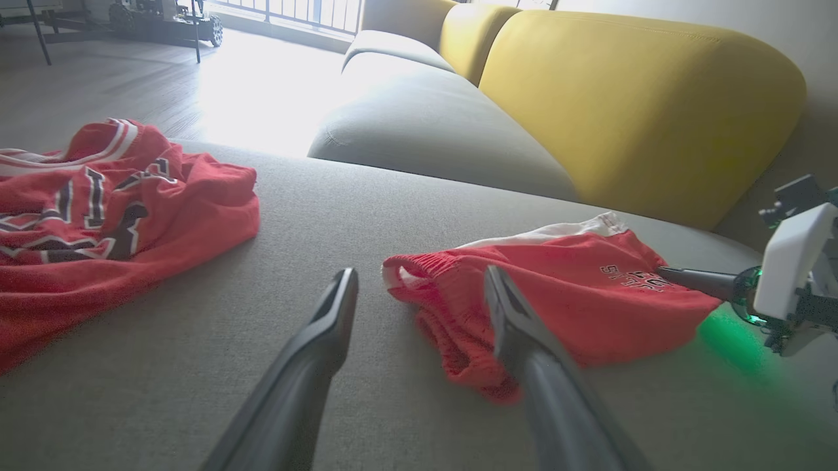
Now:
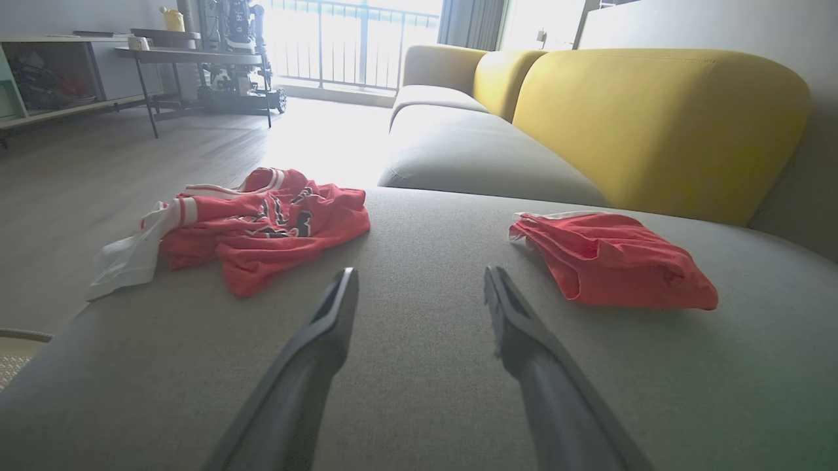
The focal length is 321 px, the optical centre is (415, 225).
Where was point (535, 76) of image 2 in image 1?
[507, 36]
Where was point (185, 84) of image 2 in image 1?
[93, 2]
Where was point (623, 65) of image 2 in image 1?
[611, 32]
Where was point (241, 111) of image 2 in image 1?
[164, 40]
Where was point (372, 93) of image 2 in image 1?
[327, 35]
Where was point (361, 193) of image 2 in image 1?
[247, 175]
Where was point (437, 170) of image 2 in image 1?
[384, 137]
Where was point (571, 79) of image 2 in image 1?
[549, 43]
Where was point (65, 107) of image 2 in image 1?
out of view
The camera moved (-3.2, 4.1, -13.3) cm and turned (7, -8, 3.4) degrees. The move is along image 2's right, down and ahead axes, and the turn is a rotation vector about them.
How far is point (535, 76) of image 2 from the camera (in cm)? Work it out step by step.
Match in image 1: (507, 36)
Lens distortion: small
With the camera's turn undone = (507, 36) rotated by (-7, 8, -3.4) degrees = (540, 72)
Shift in x = 540 - 535 = 5 px, too small to triangulate
Depth ≈ 137.1 cm
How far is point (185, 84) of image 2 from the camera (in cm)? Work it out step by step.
Match in image 1: (93, 2)
Lens distortion: too large to triangulate
Depth ≈ 237.5 cm
